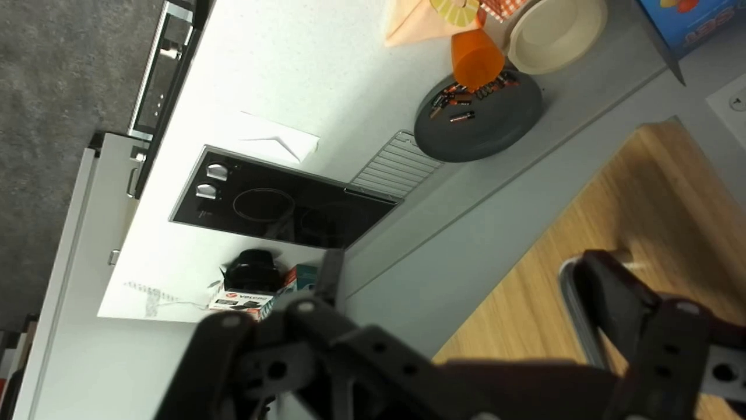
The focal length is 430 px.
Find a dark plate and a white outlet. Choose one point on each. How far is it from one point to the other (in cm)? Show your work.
Dark plate: at (467, 140), depth ≈ 89.8 cm
White outlet: at (726, 101), depth ≈ 62.6 cm
Offset across the image ≈ 32.0 cm
Depth offset = 89.8 − 62.6 = 27.2 cm
Straight-line distance = √(offset across the image² + depth offset²) = √(32.0² + 27.2²) = 42.0 cm
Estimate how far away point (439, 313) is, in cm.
101.3
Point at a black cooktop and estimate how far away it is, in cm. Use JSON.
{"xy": [247, 197], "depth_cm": 100.9}
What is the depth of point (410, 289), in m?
1.114
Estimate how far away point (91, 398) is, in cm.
136.0
